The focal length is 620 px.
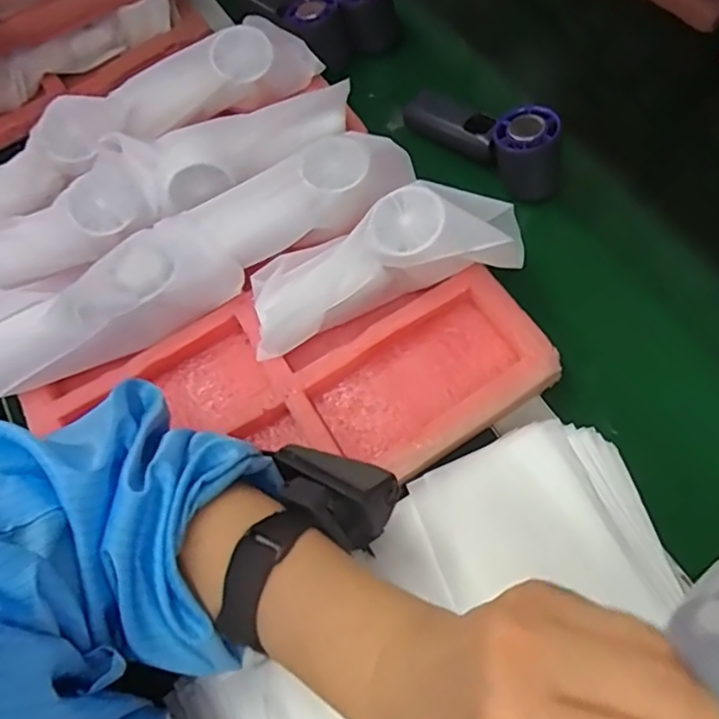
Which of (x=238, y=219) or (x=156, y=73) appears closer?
(x=238, y=219)

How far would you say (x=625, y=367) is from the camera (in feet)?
2.453

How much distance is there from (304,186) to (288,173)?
1.7cm

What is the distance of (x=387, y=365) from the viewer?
1.458 ft

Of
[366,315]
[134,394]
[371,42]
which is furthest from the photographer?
[371,42]

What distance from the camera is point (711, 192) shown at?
0.658 m

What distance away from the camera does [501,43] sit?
711 millimetres

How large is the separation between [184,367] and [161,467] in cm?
16.3

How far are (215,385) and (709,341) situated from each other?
0.563 m

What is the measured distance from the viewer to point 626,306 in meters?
0.741

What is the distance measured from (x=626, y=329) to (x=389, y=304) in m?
0.417

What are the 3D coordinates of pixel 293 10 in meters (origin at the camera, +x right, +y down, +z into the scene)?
(-0.065, -0.348, 0.595)

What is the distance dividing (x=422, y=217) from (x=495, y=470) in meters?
0.176

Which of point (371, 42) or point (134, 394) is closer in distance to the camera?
point (134, 394)

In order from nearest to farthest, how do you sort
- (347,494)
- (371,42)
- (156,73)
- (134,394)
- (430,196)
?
(347,494), (134,394), (430,196), (156,73), (371,42)

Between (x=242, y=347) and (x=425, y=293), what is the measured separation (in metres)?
0.143

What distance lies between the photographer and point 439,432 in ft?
1.318

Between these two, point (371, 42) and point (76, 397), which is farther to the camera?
point (371, 42)

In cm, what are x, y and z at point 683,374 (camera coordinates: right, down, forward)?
(38.7, 1.6, 71.1)

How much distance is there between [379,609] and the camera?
274 millimetres

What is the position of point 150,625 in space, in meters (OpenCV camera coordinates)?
(-0.099, 0.127, 0.319)

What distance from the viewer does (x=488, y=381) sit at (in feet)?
1.354

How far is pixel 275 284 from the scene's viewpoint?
0.456m
